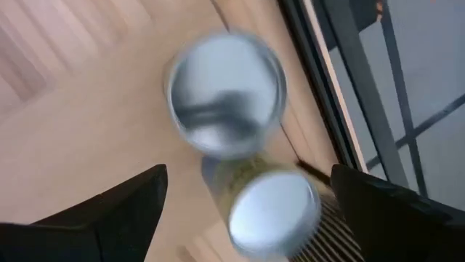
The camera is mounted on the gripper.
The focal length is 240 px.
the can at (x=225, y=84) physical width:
3.2 in
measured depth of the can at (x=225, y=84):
5.8 in
